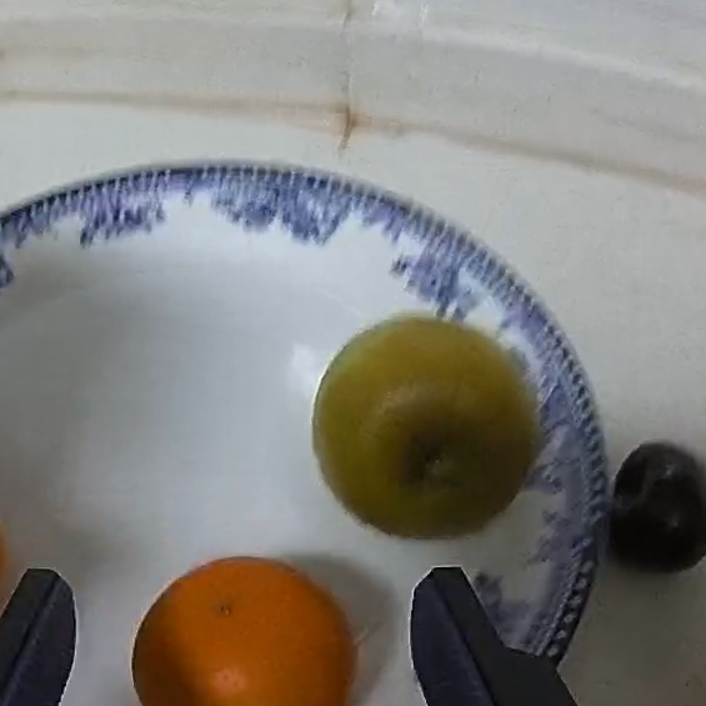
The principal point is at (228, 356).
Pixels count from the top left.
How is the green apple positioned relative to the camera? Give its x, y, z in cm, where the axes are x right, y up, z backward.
(3.6, -0.9, -14.8)

